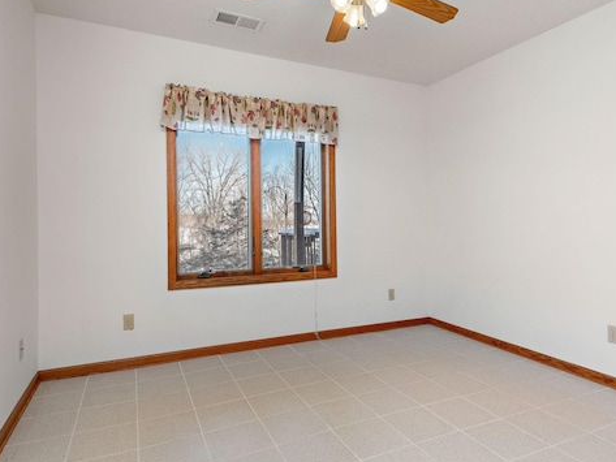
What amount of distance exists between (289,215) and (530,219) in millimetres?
2115

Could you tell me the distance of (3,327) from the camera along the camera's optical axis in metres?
2.33

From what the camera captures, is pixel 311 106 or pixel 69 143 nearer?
pixel 69 143

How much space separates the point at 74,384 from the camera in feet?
9.94

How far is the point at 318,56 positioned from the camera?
3.69m

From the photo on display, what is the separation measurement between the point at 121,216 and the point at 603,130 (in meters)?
3.55

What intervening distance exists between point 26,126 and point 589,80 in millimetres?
3803

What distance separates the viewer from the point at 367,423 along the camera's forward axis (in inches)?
90.3

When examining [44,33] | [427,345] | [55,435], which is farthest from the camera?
[427,345]

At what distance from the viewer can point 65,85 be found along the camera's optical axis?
10.3 feet

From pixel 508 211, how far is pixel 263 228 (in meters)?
2.18

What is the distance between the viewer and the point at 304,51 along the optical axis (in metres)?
3.58

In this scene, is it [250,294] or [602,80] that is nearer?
[602,80]

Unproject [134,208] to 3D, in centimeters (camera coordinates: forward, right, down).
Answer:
(335, -133, -17)

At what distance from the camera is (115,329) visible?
10.8 ft

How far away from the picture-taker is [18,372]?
2.61 metres

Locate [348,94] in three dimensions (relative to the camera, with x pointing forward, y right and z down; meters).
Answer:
(4.08, 0.41, -1.36)

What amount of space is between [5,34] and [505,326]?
401cm

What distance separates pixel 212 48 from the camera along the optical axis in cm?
354

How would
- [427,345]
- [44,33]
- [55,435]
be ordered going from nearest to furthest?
[55,435]
[44,33]
[427,345]

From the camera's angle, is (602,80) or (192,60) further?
(192,60)

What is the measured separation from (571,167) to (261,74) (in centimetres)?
265

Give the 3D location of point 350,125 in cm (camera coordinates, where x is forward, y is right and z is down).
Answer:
(409, 44, -105)
